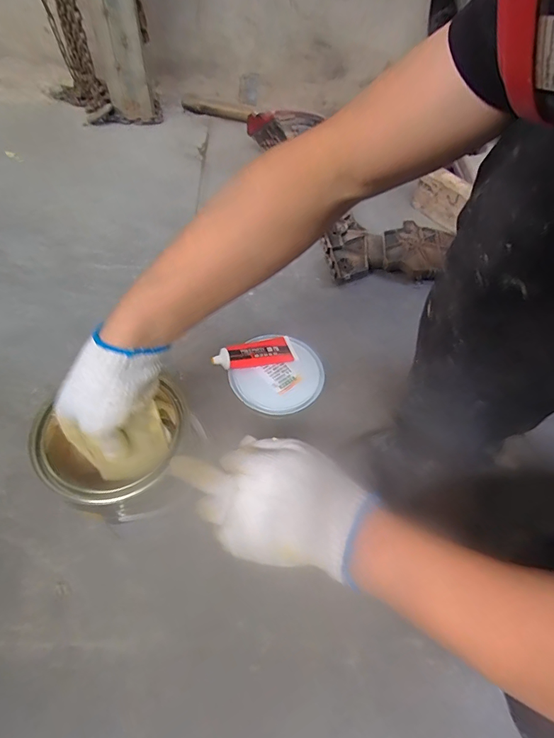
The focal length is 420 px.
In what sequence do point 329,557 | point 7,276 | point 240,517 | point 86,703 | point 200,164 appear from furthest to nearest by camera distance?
point 200,164 → point 7,276 → point 86,703 → point 240,517 → point 329,557

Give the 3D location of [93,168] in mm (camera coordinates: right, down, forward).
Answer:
(-417, -456, 943)

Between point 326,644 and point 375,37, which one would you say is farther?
point 375,37

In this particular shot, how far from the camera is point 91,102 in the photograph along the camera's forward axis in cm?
104.7

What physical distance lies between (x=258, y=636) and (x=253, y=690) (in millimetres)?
49

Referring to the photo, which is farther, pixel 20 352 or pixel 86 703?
pixel 20 352

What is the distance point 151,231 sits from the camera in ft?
2.731

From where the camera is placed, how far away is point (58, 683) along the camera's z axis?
1.416 feet

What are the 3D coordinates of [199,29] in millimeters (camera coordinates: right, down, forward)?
(-193, -845, 1034)

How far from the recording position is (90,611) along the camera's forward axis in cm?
46.7

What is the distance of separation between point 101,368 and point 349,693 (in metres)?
0.432

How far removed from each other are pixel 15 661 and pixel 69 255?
64.4 cm

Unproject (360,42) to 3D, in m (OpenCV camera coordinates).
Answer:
(0.214, -0.831, 1.059)

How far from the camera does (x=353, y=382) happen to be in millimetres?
663

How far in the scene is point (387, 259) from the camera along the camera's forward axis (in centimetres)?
81.4

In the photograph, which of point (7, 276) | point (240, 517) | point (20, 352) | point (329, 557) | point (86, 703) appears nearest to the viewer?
point (329, 557)

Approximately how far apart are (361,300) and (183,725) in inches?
25.72

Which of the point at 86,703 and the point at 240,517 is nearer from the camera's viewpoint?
the point at 240,517

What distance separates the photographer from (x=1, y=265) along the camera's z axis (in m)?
0.775

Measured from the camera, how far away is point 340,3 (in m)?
1.009

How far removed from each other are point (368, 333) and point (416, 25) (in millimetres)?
871

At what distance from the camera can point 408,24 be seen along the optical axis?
103.6cm

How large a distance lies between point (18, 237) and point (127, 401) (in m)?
0.661
